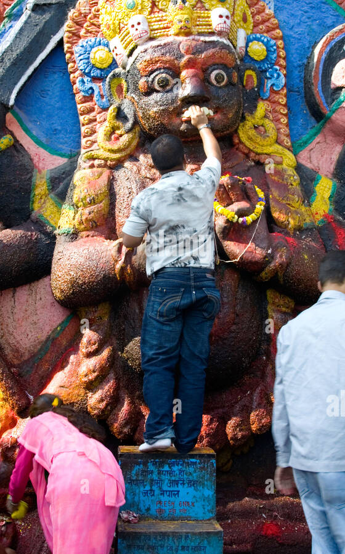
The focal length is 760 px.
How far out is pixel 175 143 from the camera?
426 centimetres

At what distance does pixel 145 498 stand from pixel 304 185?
2.88 metres

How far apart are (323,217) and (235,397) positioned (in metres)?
1.57

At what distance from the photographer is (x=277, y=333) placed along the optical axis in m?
5.42

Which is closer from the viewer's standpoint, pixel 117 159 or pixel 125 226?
pixel 125 226

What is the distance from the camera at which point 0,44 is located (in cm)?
594

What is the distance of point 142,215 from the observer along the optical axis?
165 inches

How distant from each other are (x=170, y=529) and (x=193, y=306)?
1.18 meters

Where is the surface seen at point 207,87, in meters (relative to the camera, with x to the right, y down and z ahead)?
(0.25, -1.34, 5.37)

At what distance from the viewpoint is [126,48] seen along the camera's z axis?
5546 mm

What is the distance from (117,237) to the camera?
17.7 feet

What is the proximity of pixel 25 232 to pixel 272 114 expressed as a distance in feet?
6.94

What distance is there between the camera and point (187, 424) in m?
4.13

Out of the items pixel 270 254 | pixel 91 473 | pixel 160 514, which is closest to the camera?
pixel 91 473

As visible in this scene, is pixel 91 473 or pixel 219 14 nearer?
pixel 91 473

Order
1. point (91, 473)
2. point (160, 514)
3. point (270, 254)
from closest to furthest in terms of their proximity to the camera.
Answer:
point (91, 473) → point (160, 514) → point (270, 254)

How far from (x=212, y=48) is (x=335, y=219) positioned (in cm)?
160

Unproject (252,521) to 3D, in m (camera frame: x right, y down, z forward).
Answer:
(0.52, 1.60, 4.96)

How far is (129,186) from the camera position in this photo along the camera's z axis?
541 cm

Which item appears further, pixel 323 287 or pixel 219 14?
pixel 219 14

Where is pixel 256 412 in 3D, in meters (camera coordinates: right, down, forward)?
(0.58, 0.94, 5.27)

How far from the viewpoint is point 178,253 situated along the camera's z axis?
414cm

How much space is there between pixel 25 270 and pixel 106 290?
72cm
